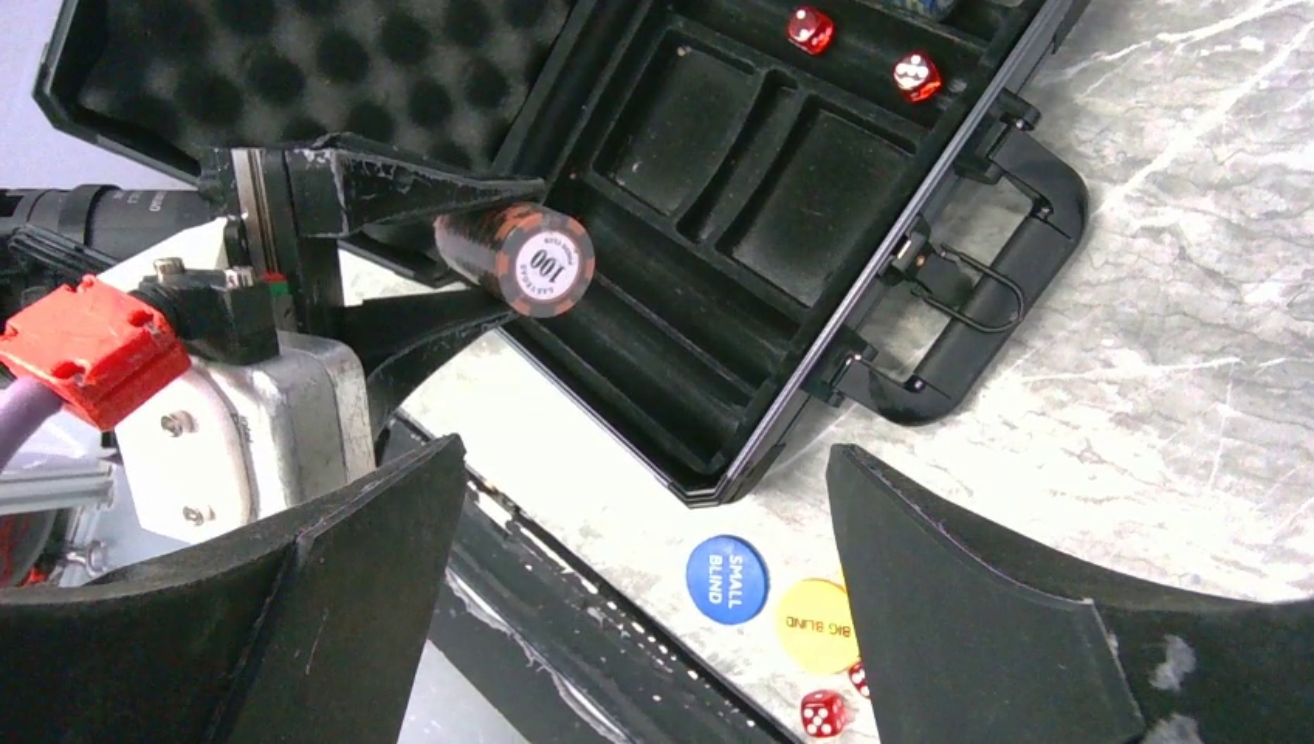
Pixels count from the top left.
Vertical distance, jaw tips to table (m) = 0.229
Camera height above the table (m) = 0.358
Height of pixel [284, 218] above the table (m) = 0.257
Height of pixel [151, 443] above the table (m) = 0.289
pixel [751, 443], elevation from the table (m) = 0.052
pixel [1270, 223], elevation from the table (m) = 0.000
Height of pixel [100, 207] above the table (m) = 0.272
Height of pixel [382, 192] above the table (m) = 0.226
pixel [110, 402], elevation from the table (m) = 0.303
